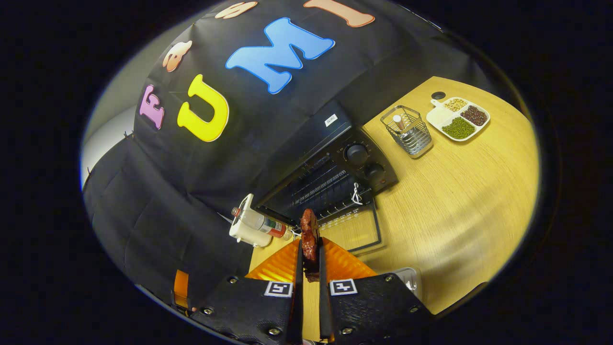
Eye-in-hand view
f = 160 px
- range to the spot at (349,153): 25 cm
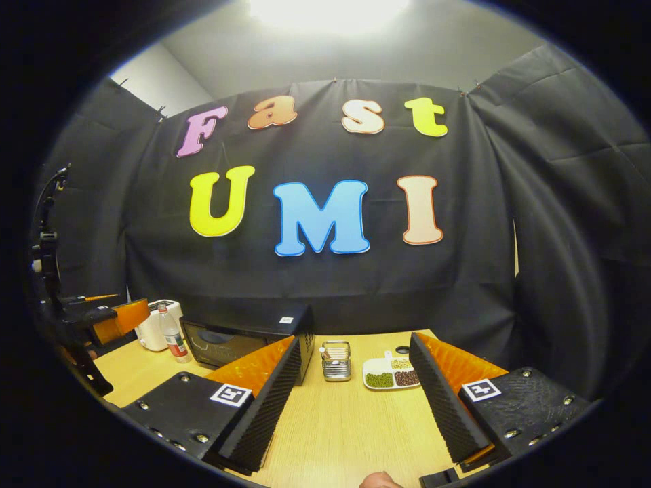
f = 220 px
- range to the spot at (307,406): 35 cm
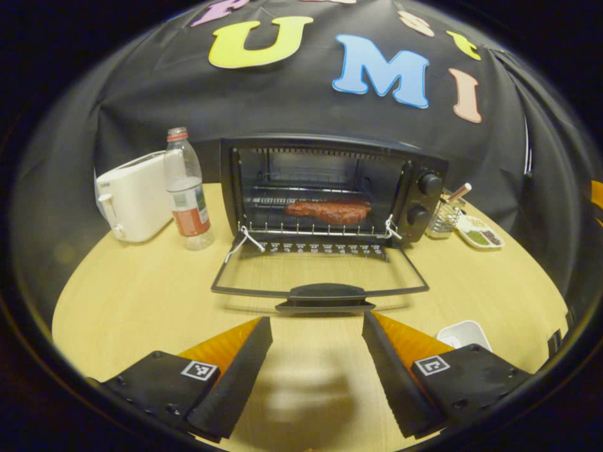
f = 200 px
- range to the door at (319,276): 31 cm
